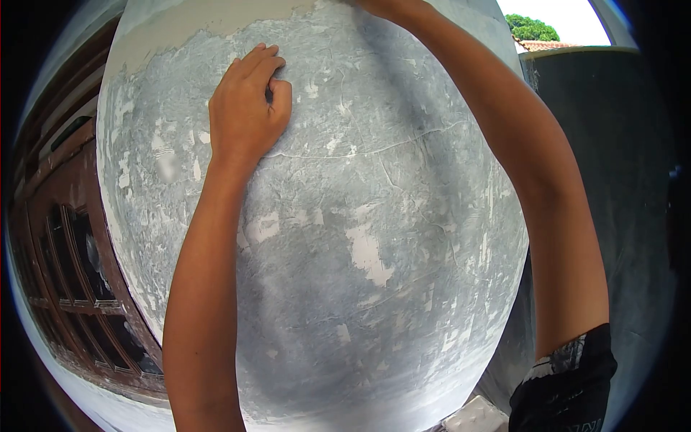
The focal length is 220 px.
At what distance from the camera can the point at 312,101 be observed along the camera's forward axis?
0.802 feet

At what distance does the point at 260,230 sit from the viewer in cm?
26.6

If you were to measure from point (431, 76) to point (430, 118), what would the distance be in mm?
77

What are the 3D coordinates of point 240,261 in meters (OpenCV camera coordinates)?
(-0.139, 0.053, 0.267)

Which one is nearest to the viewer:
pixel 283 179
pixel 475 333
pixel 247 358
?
pixel 283 179

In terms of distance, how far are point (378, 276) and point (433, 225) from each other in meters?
0.122

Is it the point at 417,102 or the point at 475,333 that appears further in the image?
the point at 475,333

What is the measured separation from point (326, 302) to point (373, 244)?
0.113 m

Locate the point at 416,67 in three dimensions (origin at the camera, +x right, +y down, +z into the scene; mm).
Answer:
(110, -237, 267)

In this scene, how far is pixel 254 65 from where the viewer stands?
6.80 inches

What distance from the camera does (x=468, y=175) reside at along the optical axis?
341mm

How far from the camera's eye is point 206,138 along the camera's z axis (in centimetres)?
21.6

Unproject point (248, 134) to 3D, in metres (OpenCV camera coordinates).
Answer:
(-0.095, -0.086, 0.192)

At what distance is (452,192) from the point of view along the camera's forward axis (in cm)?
33.7

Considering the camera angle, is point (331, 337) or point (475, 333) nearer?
point (331, 337)

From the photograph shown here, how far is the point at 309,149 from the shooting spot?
0.849 feet

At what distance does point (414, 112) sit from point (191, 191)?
32.1 centimetres

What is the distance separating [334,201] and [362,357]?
0.307m

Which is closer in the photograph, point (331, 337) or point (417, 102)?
point (417, 102)

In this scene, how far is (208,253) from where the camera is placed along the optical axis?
159 mm

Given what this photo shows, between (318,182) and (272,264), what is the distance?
0.407 feet

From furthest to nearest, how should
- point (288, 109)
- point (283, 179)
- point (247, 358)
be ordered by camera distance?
1. point (247, 358)
2. point (283, 179)
3. point (288, 109)

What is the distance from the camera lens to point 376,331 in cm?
36.3
